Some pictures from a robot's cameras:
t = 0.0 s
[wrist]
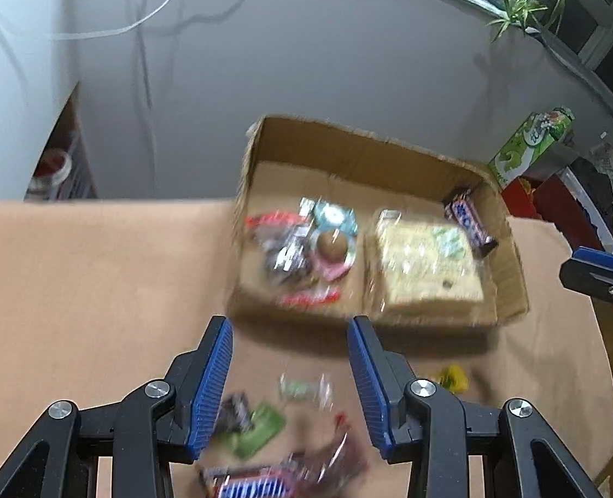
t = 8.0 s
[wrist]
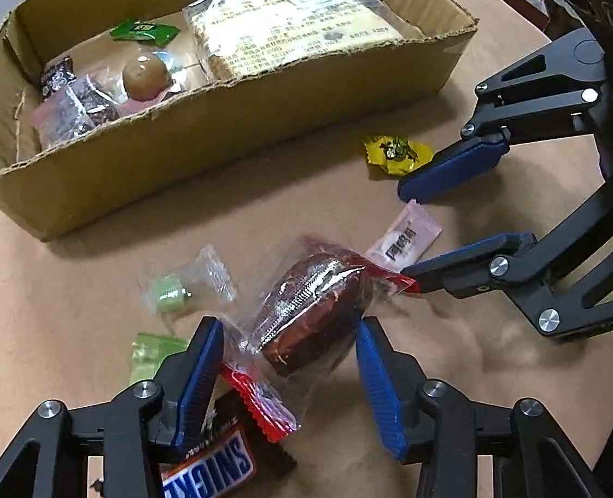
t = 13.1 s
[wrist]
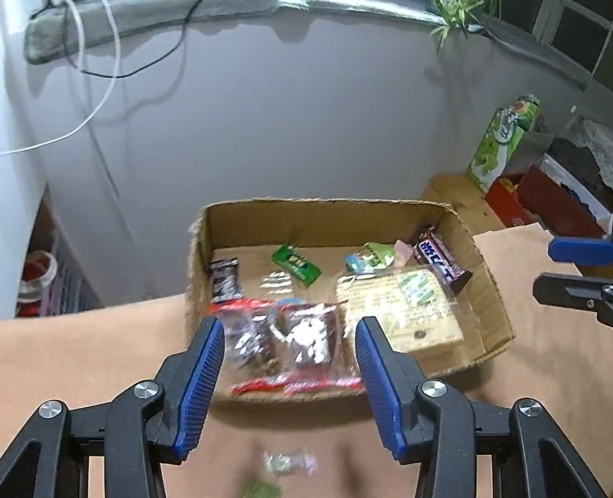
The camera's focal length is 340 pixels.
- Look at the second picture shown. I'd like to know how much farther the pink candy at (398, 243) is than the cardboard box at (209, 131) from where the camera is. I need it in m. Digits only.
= 0.036
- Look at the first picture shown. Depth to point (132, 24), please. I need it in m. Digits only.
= 0.418
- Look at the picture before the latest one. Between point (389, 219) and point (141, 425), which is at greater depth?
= point (389, 219)
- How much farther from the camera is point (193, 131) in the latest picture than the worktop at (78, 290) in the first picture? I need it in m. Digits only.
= 0.360
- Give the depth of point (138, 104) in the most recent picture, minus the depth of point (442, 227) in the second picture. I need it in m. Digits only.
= 0.328
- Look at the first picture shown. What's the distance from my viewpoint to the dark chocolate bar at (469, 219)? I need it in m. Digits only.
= 0.316
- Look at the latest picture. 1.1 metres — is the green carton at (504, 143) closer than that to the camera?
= Yes.
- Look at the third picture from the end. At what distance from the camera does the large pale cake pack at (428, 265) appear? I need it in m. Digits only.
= 0.266
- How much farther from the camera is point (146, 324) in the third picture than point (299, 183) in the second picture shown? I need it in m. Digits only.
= 0.106
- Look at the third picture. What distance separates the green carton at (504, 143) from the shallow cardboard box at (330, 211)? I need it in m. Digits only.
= 0.738
